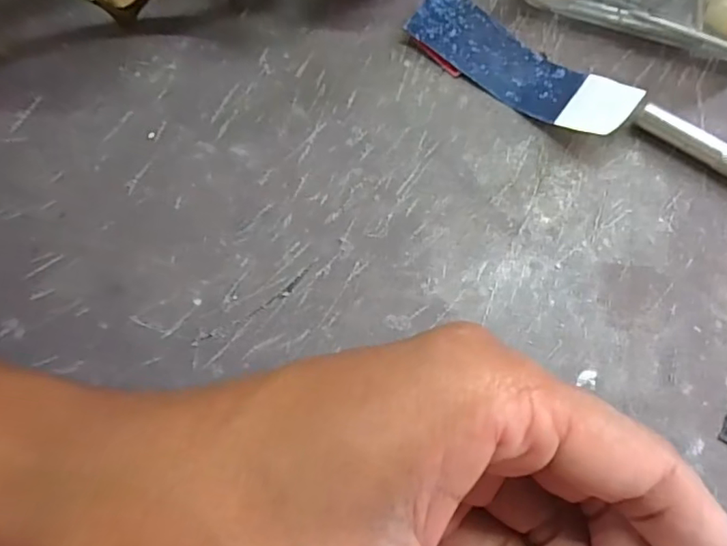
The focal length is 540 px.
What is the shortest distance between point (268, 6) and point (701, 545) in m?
0.196

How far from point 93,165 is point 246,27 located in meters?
0.068

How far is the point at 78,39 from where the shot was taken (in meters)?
0.192

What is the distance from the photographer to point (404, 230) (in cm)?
16.7

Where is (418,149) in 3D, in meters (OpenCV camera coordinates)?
(0.018, -0.039, 0.173)

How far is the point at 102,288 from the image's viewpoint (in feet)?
0.551

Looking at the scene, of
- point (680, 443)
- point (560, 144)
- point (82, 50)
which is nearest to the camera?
point (680, 443)

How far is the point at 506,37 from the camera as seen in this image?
0.583 feet

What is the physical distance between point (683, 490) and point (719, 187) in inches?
4.12

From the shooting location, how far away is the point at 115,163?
179 mm

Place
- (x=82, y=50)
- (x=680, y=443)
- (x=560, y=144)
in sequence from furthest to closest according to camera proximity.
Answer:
1. (x=82, y=50)
2. (x=560, y=144)
3. (x=680, y=443)

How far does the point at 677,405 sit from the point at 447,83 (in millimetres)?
121

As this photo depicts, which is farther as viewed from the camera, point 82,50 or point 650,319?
point 82,50

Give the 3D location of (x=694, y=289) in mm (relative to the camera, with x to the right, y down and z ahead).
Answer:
(100, 5, 156)

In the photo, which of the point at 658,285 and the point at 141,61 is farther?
the point at 141,61

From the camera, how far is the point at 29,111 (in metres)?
0.185

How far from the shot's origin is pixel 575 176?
0.548 feet

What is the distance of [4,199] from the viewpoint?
0.177m

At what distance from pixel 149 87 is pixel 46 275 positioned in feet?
0.224

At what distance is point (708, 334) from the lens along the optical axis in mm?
152

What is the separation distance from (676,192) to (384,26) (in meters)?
0.109

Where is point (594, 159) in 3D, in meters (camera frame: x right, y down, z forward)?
(0.073, -0.036, 0.168)

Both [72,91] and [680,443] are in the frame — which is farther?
[72,91]
